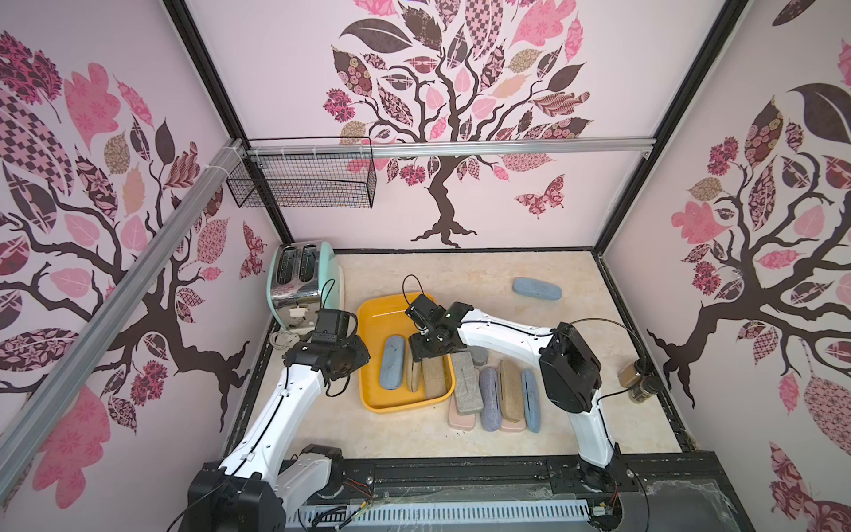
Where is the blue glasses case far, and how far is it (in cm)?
(521, 285), 109.6 cm
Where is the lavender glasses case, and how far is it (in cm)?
(490, 391), 83.3 cm
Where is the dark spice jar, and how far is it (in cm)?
(640, 392), 82.9 cm
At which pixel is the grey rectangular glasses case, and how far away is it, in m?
(468, 389), 0.831 m
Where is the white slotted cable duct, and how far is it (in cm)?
(458, 512), 71.7 cm
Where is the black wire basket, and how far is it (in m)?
(264, 177), 1.017 m
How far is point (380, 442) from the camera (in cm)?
81.4
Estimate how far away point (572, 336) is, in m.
0.53
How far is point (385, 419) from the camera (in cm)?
84.4
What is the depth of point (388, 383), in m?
0.88
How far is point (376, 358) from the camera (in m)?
0.94
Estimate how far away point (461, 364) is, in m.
0.88
